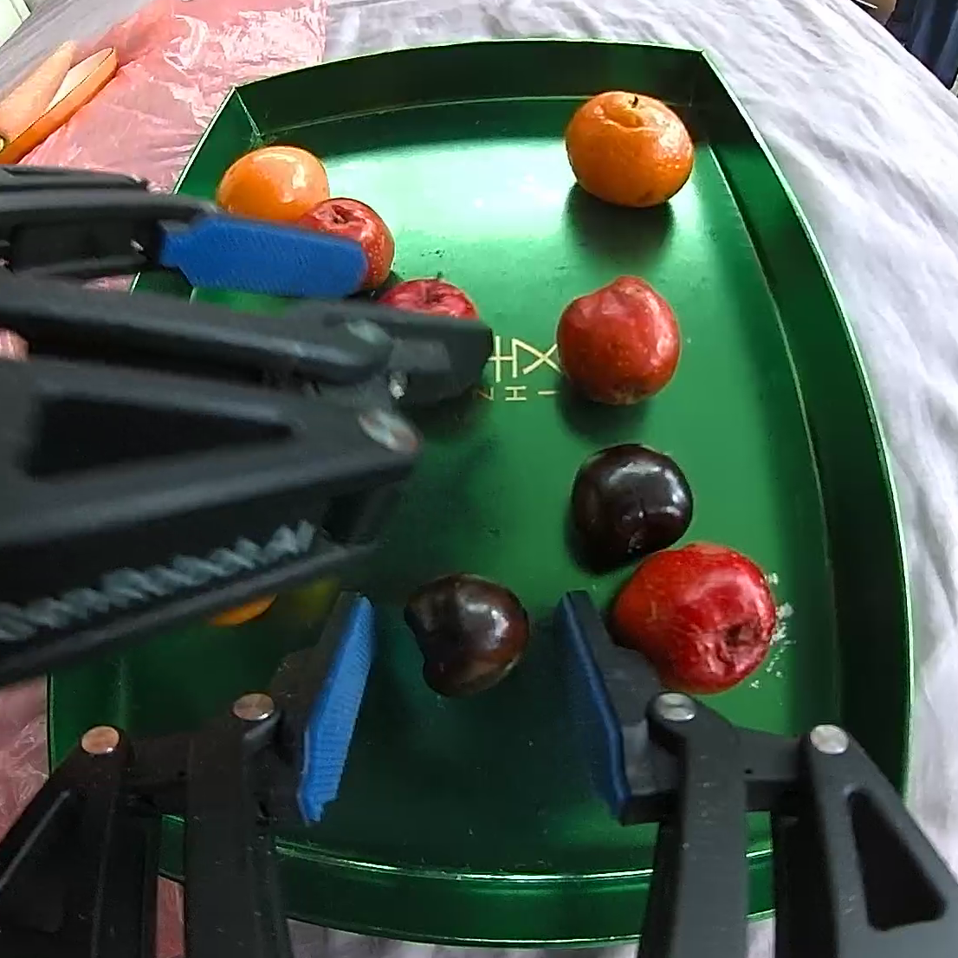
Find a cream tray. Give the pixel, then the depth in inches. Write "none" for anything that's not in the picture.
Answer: none
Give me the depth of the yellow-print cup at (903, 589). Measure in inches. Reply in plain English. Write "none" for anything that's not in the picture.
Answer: none
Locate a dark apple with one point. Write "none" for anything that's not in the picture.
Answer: (467, 633)
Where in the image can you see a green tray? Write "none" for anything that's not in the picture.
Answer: (808, 251)
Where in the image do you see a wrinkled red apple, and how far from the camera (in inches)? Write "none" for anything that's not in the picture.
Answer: (695, 616), 3.7 inches
